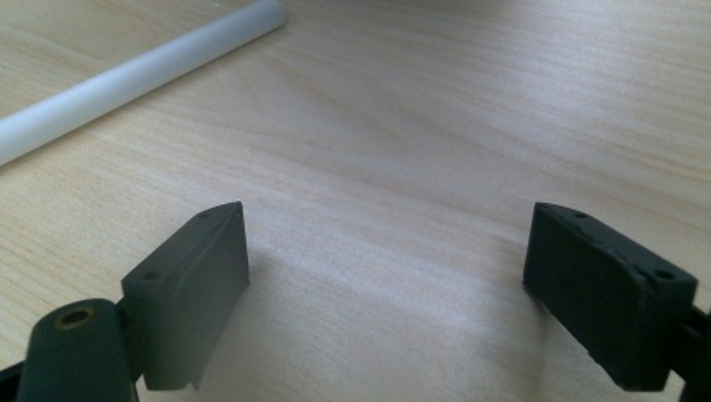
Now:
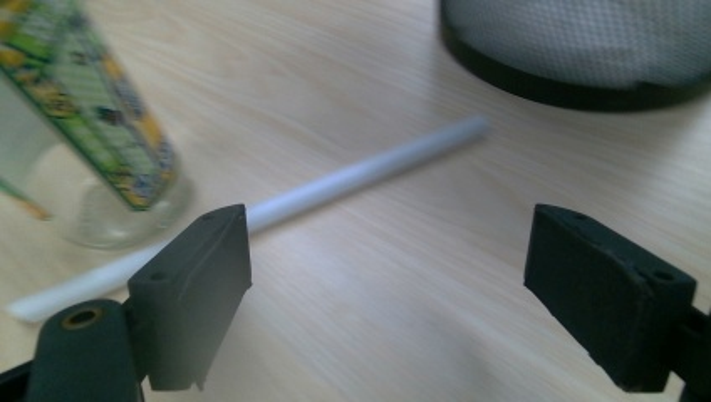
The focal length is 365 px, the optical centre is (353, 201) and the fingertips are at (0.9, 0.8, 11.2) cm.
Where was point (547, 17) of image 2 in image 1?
out of view
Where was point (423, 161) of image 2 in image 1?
[204, 61]
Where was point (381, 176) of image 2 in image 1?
[148, 85]
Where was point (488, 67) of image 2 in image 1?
out of view
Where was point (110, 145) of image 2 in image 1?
out of view
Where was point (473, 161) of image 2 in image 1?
[270, 53]
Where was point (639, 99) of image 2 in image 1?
out of view
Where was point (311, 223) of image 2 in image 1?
[49, 163]
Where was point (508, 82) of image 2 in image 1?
out of view
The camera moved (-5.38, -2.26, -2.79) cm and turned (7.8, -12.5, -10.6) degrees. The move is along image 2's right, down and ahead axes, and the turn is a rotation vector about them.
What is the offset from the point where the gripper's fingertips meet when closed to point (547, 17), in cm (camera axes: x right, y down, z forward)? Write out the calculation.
In image 1: out of view, so can't triangulate
Estimated depth ≈ 18.1 cm
Right of the camera ≈ 9.7 cm
Down from the camera ≈ -9.3 cm
From the fingertips = (right, down, depth) − fingertips = (9.7, -9.3, 18.1) − (0.9, 0.8, 11.2) = (8.8, -10.1, 6.9) cm
Between the fingers? no
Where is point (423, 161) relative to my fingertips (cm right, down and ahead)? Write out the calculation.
In image 1: (204, 61)
Lens distortion: small
Without the rotation = (204, 61) rotated by (-7.8, 12.5, 10.6) degrees = (315, 106)
Parallax in x = 315 − 423 = -108 px
Pixels from centre = 315 − 353 = -38 px
Depth = (focal length × move right − pixels from centre × move ahead) / parallax = (365 × (-5.38) − (-38) × (-2.79)) / (-108) = (-1963.7 − 106.02) / (-108) = -2069.72 / (-108) = 19.2 cm
Right of the camera = (x − centre x) × depth / focal length = (423 − 353) × 19.2 / 365 = 3.7 cm
Down from the camera = (y − centre y) × depth / focal length = (161 − 201) × 19.2 / 365 = -2.1 cm
From the fingertips = (right, down, depth) − fingertips = (3.7, -2.1, 19.2) − (0.9, 0.8, 11.2) = (2.8, -2.9, 8.0) cm
Between the fingers? no
